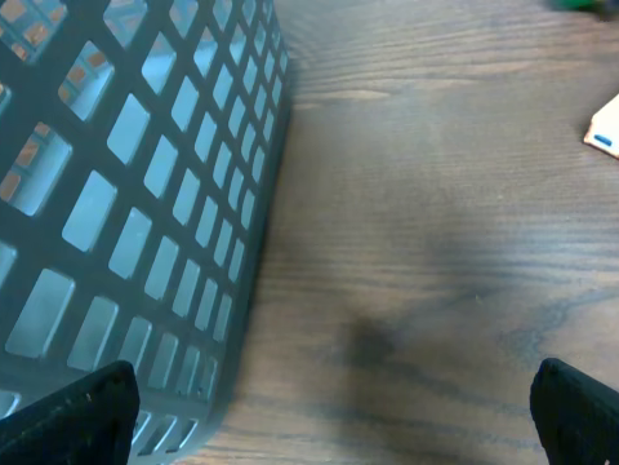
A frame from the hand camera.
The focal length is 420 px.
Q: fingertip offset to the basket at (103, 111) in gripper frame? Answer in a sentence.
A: Seen from the gripper's frame, the fingertips reach the basket by moving 75 millimeters left, 48 millimeters up and 70 millimeters forward.
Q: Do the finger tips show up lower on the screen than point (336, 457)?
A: No.
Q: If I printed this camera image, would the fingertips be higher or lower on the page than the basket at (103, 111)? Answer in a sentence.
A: In the camera image, the fingertips appear lower than the basket at (103, 111).
